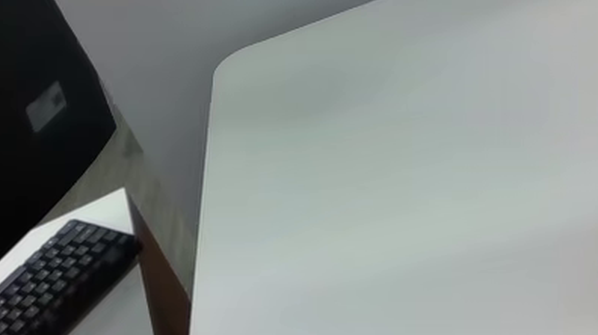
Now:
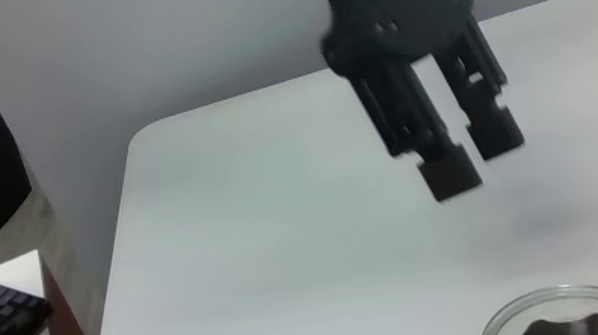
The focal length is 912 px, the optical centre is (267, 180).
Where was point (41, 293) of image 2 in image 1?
[130, 230]
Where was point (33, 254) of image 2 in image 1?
[121, 192]
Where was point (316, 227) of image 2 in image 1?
[411, 150]
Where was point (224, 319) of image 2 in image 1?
[320, 246]
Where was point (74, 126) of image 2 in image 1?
[156, 60]
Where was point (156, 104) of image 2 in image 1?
[237, 34]
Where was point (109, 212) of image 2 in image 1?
[194, 146]
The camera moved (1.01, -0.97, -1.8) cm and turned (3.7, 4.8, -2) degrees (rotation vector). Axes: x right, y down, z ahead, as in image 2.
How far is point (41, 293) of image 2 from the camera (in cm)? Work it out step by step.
Same point in image 1: (130, 230)
Lens distortion: small
Without the rotation = (130, 230) rotated by (-3.7, -4.8, 2) degrees = (47, 284)
Shift in y = 284 - 293 = -9 px, too small to triangulate
Depth ≈ 97.4 cm
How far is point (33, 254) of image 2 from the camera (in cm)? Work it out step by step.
Same point in image 1: (121, 192)
Lens distortion: small
Without the rotation = (121, 192) rotated by (-3.7, -4.8, 2) degrees = (39, 245)
Shift in y = 245 - 254 = -9 px, too small to triangulate
Depth ≈ 105.6 cm
